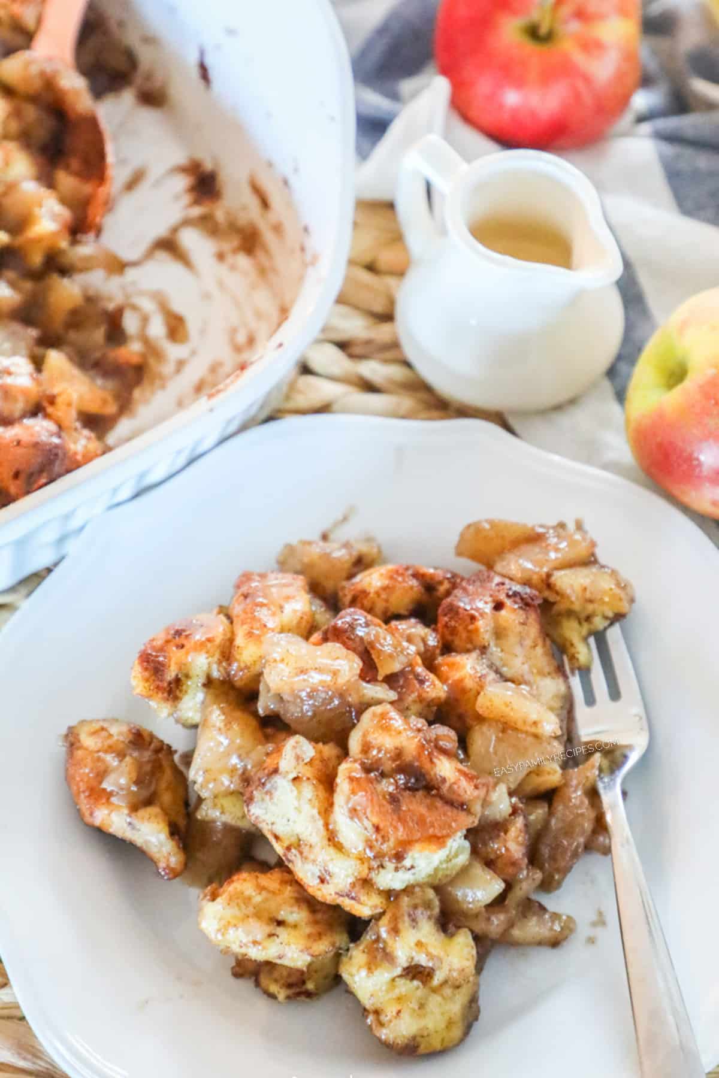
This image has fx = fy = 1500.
Looking at the apple fritter casserole at (372, 765), how wide is it? Use cm.
Answer:
13.8 centimeters
Would you mind estimating how wide the pitcher handle at (415, 190) is? Use cm.
Answer:
1.6 centimeters
Which one's nearer, the pitcher handle at (415, 190) or the baked bread piece at (415, 975)?
Answer:
the baked bread piece
How wide must the gripper open to fit around the white ceramic pitcher at (504, 294)? Use cm.
Answer:
7.2 centimeters
Find the distance between the apple fritter casserole at (372, 765) and the camera. Use cm.
Answer:
37.1 centimeters
Estimate depth: the white ceramic pitcher at (504, 294). Use cm.
Answer:
45.0 centimeters
